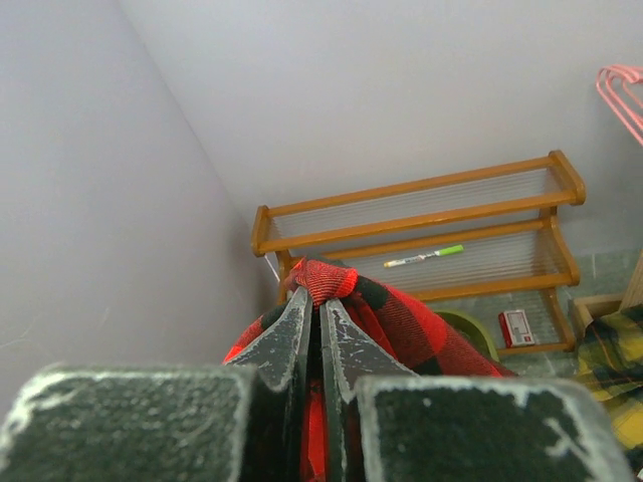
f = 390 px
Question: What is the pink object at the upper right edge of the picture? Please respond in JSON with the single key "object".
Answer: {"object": "clothes hangers"}

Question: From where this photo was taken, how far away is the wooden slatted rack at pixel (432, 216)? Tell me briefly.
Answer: Approximately 58.9 cm.

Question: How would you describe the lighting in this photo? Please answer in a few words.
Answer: Dim, soft indoor lighting.

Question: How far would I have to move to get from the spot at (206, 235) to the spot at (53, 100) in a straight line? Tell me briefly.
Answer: Roughly 27.4 cm.

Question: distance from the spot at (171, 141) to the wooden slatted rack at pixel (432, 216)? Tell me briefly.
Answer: About 39.7 cm.

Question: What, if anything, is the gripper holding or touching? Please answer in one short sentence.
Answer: The gripper is holding a red and black checked cloth.

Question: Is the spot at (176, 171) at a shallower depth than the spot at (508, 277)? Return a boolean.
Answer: true

